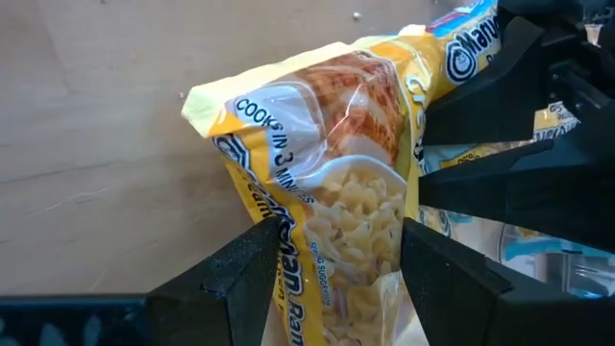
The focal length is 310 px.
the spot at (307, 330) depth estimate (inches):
4.1
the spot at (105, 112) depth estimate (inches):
3.2
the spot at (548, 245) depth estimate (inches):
12.0
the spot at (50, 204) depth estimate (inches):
3.0
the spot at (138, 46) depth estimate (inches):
3.4
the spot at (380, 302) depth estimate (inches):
3.8
